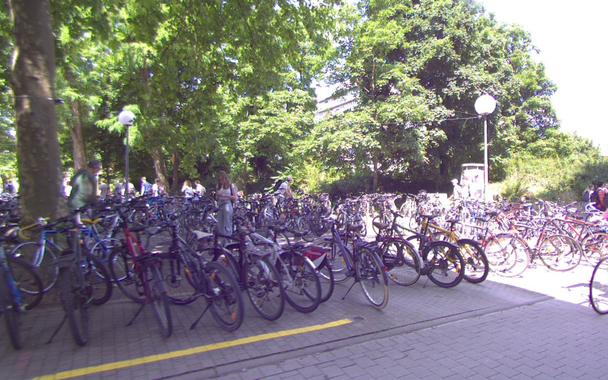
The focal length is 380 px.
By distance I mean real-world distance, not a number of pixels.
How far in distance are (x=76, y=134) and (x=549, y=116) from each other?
36293 millimetres

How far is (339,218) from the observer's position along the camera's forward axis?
10209 mm

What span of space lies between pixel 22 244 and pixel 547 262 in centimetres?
855

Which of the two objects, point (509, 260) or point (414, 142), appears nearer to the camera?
point (509, 260)

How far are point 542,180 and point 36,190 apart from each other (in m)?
27.1

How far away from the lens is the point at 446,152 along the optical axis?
69.0ft

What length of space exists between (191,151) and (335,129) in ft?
26.9

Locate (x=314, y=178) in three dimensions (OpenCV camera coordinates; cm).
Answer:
(78, -75, 2538)

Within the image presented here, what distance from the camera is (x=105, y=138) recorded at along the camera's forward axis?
28664 mm

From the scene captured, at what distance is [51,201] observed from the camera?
5521mm

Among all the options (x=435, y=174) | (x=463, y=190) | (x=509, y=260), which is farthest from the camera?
(x=435, y=174)

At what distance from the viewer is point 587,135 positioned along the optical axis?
107ft

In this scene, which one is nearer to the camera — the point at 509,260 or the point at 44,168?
the point at 44,168

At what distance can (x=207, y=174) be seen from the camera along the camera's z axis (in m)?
30.6

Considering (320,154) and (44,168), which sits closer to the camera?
(44,168)

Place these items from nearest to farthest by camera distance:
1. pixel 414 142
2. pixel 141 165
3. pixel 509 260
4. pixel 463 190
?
1. pixel 509 260
2. pixel 463 190
3. pixel 414 142
4. pixel 141 165

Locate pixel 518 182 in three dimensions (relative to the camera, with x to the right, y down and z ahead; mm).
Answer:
(14012, -477, 23819)

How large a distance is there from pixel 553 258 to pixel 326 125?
1312cm

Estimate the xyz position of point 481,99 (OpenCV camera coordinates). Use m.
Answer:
(5.10, -2.50, 10.52)

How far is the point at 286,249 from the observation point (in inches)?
314

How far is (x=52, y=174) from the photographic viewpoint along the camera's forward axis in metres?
5.55

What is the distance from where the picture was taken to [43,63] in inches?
214

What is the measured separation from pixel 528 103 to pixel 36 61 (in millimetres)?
34065
